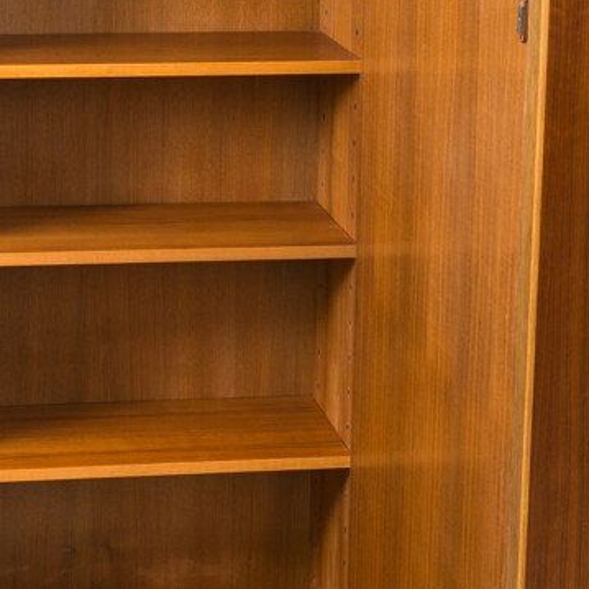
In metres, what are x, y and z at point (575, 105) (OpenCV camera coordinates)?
(0.38, -0.26, 2.09)

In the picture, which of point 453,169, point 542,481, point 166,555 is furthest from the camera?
point 166,555

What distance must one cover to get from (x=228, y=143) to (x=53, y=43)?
35 cm

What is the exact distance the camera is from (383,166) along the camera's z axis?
6.86 ft

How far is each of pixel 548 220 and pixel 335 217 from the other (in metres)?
0.40

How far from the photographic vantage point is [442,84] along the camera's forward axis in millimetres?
1837

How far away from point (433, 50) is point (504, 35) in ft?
0.80

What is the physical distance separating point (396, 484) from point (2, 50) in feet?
2.86

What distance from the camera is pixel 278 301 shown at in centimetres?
257

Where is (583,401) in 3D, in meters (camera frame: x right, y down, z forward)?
(0.41, 0.15, 2.18)

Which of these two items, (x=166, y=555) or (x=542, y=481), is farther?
(x=166, y=555)

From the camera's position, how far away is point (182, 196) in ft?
8.19

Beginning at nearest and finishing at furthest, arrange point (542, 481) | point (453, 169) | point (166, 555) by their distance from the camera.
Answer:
point (453, 169) < point (542, 481) < point (166, 555)

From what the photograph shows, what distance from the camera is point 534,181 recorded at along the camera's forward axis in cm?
158

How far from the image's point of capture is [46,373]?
252cm

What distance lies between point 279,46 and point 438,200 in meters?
0.58

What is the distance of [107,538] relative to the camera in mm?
2610

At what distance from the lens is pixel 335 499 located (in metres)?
2.48

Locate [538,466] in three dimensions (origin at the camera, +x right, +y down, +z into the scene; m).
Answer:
(0.35, 0.25, 2.19)

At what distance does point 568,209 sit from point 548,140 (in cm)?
10

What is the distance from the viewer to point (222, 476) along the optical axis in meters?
2.63

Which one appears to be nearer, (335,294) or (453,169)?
(453,169)
